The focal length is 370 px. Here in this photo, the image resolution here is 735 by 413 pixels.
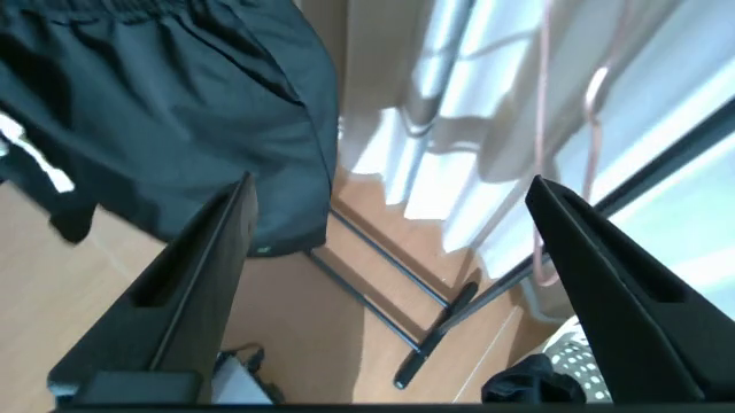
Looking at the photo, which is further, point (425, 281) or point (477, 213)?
point (425, 281)

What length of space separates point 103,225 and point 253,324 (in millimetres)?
631

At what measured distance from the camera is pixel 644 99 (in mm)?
529

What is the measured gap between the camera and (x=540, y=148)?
0.73m

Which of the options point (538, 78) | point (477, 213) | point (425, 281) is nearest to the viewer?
point (538, 78)

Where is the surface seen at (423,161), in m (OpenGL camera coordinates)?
(0.149, 0.117, -0.957)

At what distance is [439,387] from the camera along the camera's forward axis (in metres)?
1.09

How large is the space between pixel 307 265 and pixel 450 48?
81.3 cm

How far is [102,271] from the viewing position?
1.19m

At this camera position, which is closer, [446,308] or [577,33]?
[577,33]

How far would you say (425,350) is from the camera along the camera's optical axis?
109.7 cm

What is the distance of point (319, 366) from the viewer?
1097 millimetres

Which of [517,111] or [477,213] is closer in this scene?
[517,111]

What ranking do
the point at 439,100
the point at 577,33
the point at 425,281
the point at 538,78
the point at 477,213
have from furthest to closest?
the point at 425,281, the point at 477,213, the point at 439,100, the point at 538,78, the point at 577,33

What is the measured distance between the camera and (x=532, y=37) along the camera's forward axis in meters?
0.62

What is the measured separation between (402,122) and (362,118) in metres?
0.15

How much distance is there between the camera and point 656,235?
0.71 metres

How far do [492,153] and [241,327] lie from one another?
88.1 centimetres

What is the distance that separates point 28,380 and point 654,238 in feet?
5.29

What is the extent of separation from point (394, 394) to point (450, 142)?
2.402 ft

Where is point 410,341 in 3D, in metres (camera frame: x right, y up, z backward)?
(0.137, -0.409, -1.123)

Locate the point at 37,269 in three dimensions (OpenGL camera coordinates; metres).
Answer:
(-1.057, -0.202, -1.179)

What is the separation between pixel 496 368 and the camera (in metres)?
1.11
